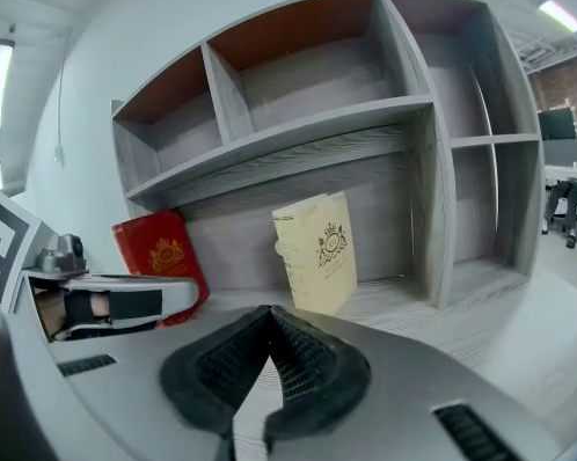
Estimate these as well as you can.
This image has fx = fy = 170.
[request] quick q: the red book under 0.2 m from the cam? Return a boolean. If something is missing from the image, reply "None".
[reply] false
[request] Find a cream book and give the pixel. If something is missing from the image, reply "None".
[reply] (316, 253)
